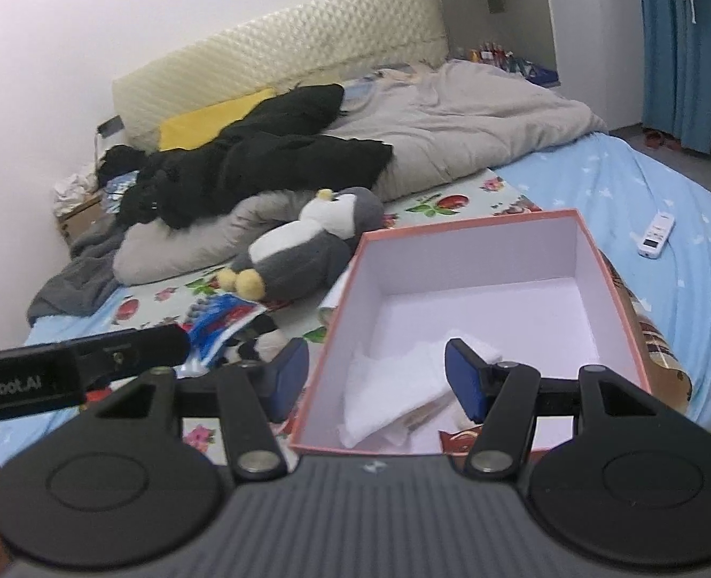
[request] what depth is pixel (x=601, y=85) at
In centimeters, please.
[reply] Its depth is about 166.1 centimeters.
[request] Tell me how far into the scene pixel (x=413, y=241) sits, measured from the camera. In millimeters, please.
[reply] Looks like 554 millimeters.
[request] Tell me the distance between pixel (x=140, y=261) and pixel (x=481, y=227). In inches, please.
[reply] About 31.4 inches.
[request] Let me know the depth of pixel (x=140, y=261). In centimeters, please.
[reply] 88.2 centimeters from the camera.
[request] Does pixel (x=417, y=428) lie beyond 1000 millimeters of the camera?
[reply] No
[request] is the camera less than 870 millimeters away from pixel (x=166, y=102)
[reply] No
